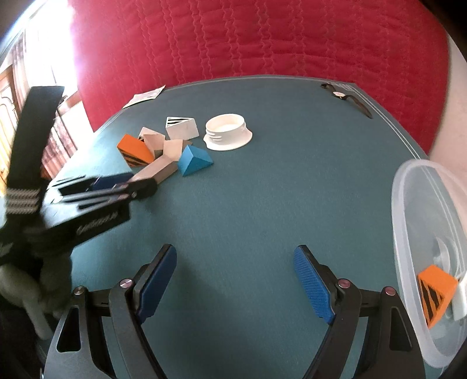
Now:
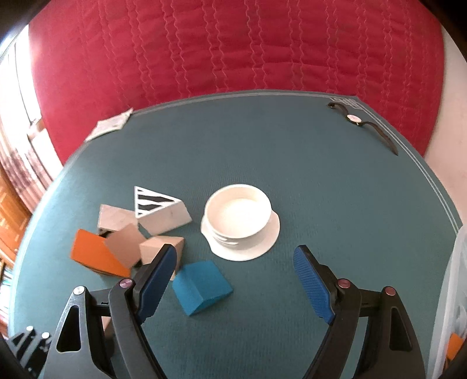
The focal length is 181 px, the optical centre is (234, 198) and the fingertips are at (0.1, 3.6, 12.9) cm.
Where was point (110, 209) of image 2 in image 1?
[148, 130]
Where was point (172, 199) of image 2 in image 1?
[188, 118]
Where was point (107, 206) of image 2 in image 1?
[146, 128]
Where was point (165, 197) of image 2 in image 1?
[184, 118]
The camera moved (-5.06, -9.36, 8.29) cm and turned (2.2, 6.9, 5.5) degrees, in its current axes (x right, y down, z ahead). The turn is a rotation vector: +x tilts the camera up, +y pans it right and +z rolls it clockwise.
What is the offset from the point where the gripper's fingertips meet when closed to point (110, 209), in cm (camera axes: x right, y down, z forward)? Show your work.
In image 1: (148, 130)
Lens distortion: too large to triangulate
Depth by eye ≈ 14.7 cm
Right of the camera ≈ -12.2 cm
Down from the camera ≈ 1.1 cm
From the fingertips = (right, down, depth) − fingertips = (-12.2, 1.1, 14.7) − (0.1, 3.6, 12.9) = (-12.3, -2.5, 1.8) cm
If I closed now, would that point be between the fingertips? no
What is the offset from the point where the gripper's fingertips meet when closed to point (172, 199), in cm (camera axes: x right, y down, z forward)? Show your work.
In image 1: (188, 118)
Lens distortion: too large to triangulate
Depth by eye ≈ 13.7 cm
Right of the camera ≈ -4.9 cm
Down from the camera ≈ 0.1 cm
From the fingertips = (right, down, depth) − fingertips = (-4.9, 0.1, 13.7) − (0.1, 3.6, 12.9) = (-5.0, -3.5, 0.8) cm
If I closed now, would that point be between the fingertips? no
